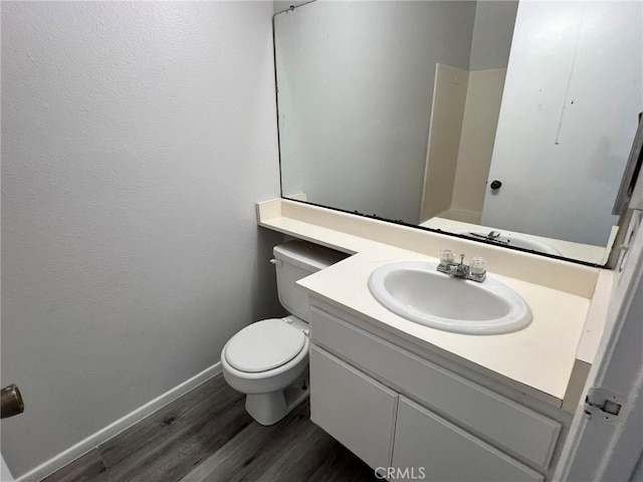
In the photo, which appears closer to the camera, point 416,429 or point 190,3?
point 416,429

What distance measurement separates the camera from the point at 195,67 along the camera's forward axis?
4.38 feet

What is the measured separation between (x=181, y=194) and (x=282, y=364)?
0.86 meters

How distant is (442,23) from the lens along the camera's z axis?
1527 mm

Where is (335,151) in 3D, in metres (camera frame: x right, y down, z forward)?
(0.08, -0.52, 1.85)

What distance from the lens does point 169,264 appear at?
4.82 feet

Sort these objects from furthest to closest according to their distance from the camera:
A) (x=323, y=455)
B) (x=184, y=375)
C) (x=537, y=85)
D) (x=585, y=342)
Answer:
(x=184, y=375)
(x=323, y=455)
(x=537, y=85)
(x=585, y=342)

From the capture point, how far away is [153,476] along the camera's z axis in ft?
4.27

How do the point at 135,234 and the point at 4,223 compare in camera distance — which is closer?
the point at 4,223

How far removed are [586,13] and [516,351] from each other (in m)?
1.11

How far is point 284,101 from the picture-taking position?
1.71 m

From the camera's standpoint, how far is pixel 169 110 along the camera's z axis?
130 cm

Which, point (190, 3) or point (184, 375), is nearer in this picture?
point (190, 3)

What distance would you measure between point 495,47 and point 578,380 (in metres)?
1.20

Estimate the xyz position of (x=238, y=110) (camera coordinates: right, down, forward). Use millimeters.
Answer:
(-394, -618, 1530)

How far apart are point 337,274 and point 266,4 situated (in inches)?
52.3

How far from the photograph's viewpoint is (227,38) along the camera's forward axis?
4.62 ft

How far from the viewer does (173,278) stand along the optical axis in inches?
59.1

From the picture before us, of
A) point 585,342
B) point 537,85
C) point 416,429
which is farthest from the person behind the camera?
point 537,85

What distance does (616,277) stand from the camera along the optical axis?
0.83 metres

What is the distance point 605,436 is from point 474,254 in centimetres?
87

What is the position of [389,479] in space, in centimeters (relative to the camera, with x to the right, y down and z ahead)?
(23, 82, 110)

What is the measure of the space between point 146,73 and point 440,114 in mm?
1271
